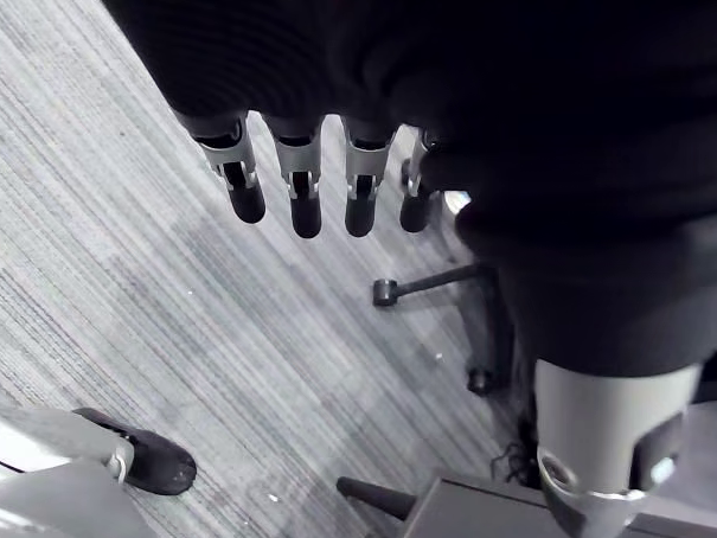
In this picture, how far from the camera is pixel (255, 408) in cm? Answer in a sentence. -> I'd estimate 60.1 cm.
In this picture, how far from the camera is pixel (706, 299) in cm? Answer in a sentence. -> I'd estimate 4.1 cm.
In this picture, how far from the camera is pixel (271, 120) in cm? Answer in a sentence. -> I'd estimate 11.1 cm.
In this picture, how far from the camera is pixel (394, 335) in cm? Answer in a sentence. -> I'd estimate 75.9 cm.
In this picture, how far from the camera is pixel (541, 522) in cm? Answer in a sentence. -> I'd estimate 33.7 cm.
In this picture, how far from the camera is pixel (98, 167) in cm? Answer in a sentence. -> I'd estimate 57.3 cm.
